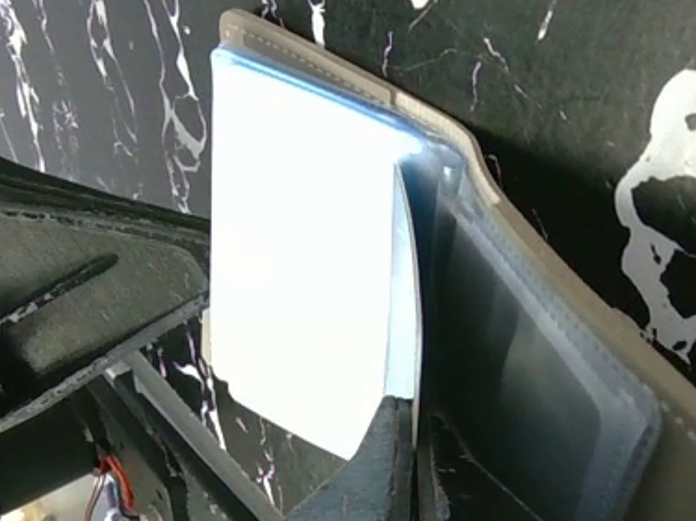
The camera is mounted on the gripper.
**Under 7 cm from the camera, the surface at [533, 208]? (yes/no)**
no

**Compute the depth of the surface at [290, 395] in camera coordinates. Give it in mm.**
190

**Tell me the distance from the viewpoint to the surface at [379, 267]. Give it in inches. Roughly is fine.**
6

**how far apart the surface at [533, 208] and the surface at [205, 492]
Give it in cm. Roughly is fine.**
25

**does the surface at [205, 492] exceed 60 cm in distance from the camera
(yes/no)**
no

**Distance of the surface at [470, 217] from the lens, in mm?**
127

